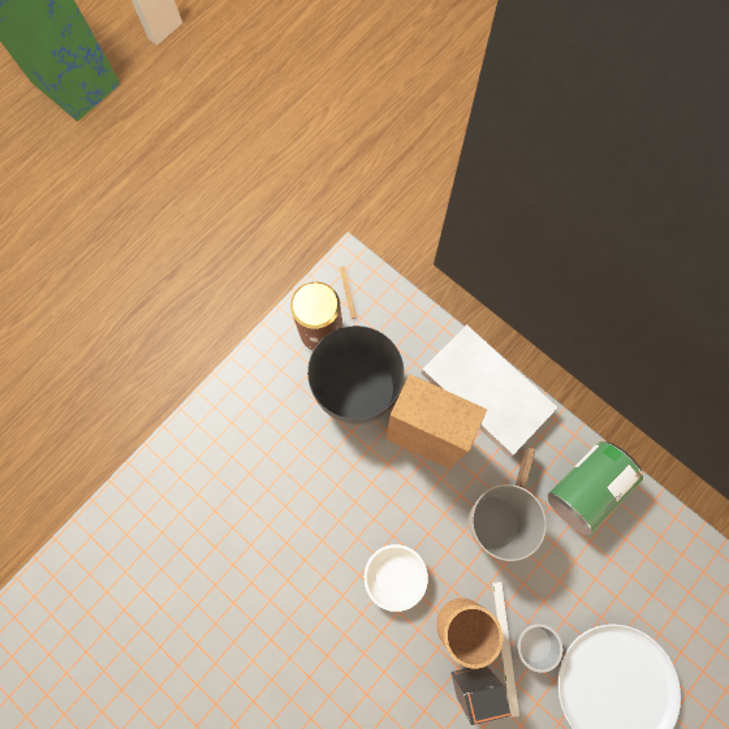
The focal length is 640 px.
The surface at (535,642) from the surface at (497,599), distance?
about 7.2 centimeters
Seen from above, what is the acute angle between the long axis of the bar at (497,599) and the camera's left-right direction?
about 85°
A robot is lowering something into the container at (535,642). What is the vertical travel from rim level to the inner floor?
about 3.1 centimeters
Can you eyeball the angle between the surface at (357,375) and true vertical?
about 90°
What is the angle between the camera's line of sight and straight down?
about 15°
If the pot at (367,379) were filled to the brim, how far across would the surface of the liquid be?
about 12.5 centimeters
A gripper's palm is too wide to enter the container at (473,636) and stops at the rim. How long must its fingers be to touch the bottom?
about 9.0 centimeters
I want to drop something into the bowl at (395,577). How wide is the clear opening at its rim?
about 7.7 centimeters
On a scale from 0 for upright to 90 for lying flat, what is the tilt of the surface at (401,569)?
about 90°
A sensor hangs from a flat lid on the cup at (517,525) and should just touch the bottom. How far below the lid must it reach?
about 9.7 centimeters
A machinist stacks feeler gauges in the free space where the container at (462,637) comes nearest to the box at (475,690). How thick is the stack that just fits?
about 1.7 centimeters
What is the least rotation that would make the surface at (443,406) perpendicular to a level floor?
about 90°
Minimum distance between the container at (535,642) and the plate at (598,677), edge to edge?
about 1.1 centimeters
